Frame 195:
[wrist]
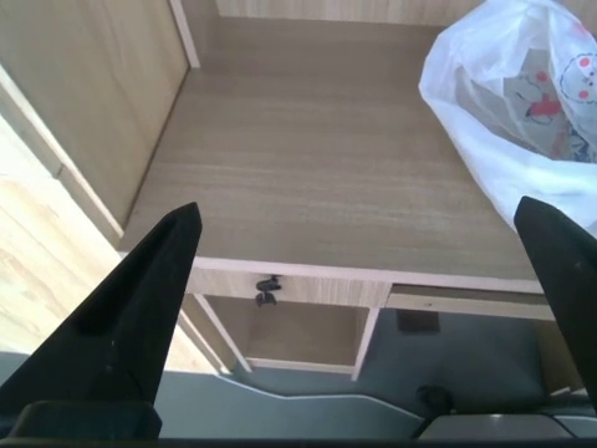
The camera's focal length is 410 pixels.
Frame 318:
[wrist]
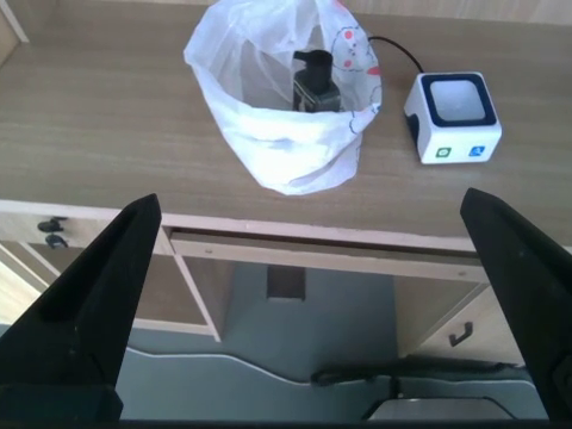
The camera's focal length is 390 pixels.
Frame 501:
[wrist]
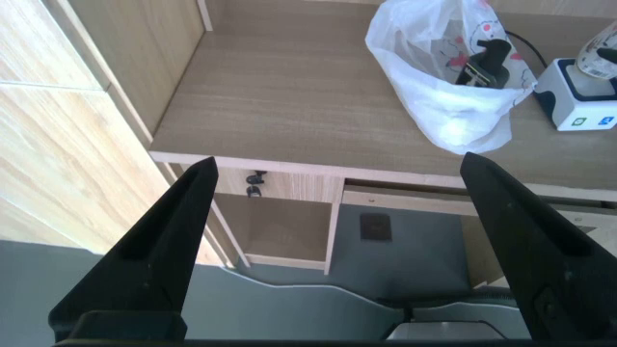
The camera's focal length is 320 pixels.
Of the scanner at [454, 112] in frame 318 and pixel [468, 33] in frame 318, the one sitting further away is pixel [468, 33] in frame 318.
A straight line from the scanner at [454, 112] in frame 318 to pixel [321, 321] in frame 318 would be 77.3 cm long.
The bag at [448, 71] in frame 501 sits 61.6 cm from the camera.
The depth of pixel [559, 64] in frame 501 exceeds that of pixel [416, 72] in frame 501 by 7.0 cm.
